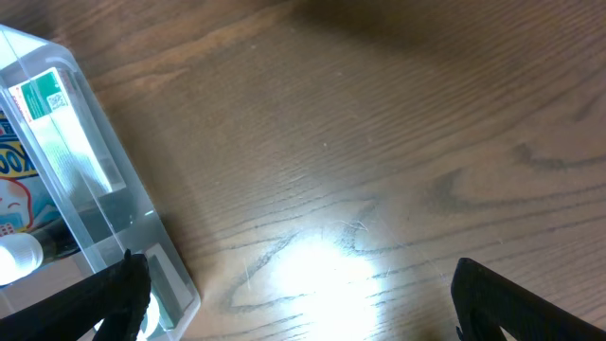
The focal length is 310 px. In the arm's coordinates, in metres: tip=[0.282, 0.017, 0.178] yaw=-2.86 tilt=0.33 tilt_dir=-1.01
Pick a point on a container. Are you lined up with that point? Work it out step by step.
Container: pixel (53, 112)
Where the gripper would land: (321, 184)
Error right in the picture ≈ -0.235 m
Error up in the picture ≈ 0.065 m
Picture right, in the arm's axes = (cos(yaw), sin(yaw)) = (cos(-2.86), sin(-2.86)) = (-0.961, -0.278)
Picture up, in the arm's axes = (-sin(yaw), cos(yaw)) = (0.278, -0.961)
Move = error right × picture right + error up × picture up = -0.235 × (-0.961, -0.278) + 0.065 × (0.278, -0.961) = (0.244, 0.003) m
Target = tip + move = (0.282, 0.017) + (0.244, 0.003) = (0.526, 0.020) m
Distance to move = √(0.244² + 0.003²) = 0.244 m
Lined up (within 0.02 m)? 0.244 ≥ 0.02, so no
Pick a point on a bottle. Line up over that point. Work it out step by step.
Bottle: pixel (30, 250)
Where the gripper would land: (321, 184)
Error right in the picture ≈ -0.195 m
Error up in the picture ≈ -0.034 m
Picture right, in the arm's axes = (cos(yaw), sin(yaw)) = (cos(-2.86), sin(-2.86)) = (-0.961, -0.278)
Picture up, in the arm's axes = (-sin(yaw), cos(yaw)) = (0.278, -0.961)
Move = error right × picture right + error up × picture up = -0.195 × (-0.961, -0.278) + (-0.034) × (0.278, -0.961) = (0.178, 0.087) m
Target = tip + move = (0.282, 0.017) + (0.178, 0.087) = (0.460, 0.104) m
Distance to move = √(0.178² + 0.087²) = 0.198 m
Lined up before the move (within 0.02 m)? 0.198 ≥ 0.02, so no
